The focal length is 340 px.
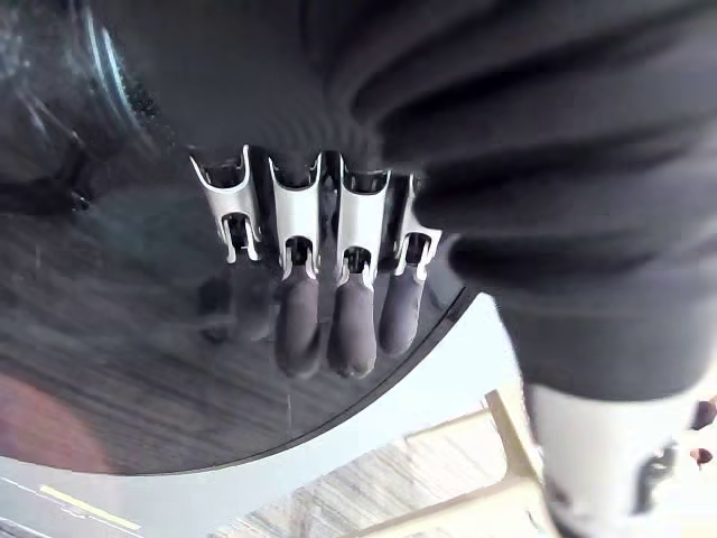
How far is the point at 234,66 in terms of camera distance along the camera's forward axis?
63mm

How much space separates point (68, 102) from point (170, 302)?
0.215 feet

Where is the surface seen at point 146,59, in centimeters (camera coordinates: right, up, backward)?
(-4.1, 4.1, -6.2)

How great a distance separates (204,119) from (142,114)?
36 millimetres

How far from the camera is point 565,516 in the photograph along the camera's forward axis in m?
0.098

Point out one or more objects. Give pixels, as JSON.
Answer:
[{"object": "glass", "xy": [136, 381]}]

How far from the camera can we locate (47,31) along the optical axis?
0.082 meters

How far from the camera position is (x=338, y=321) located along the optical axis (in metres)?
0.115

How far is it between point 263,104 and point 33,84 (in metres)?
0.068

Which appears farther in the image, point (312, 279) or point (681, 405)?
point (312, 279)

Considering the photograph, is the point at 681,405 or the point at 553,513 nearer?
the point at 681,405

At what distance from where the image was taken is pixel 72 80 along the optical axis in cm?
8.8

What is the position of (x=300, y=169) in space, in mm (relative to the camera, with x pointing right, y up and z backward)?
(-17, 28, -86)

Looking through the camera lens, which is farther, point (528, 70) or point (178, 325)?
point (178, 325)

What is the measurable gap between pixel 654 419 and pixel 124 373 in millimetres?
170

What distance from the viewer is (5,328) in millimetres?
121

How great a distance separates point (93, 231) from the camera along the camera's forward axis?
0.348 ft

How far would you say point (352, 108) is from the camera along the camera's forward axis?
2.71 inches
